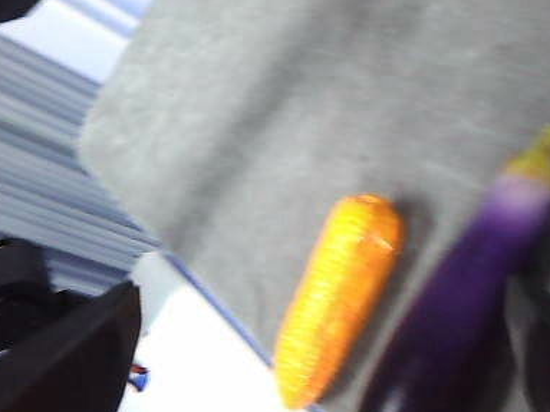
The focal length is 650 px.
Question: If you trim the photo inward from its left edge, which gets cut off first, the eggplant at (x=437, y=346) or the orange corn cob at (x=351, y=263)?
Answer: the orange corn cob

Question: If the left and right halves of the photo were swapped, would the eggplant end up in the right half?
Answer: no

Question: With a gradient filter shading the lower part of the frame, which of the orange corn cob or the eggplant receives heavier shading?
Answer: the eggplant

